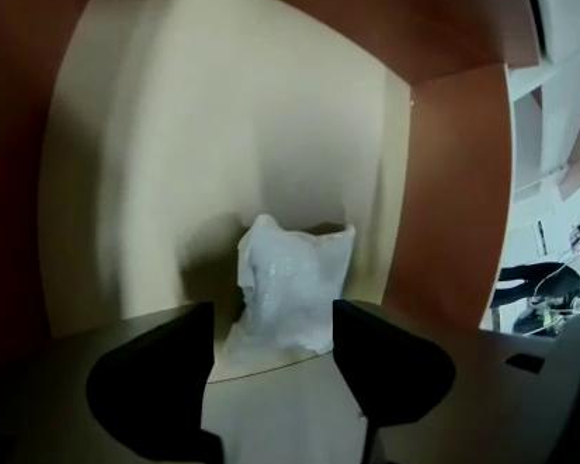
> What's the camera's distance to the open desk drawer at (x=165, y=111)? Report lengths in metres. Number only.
0.101
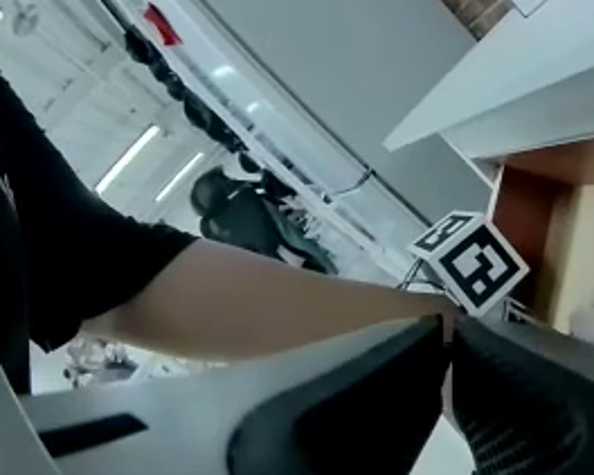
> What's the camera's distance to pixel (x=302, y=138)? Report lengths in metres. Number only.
0.804
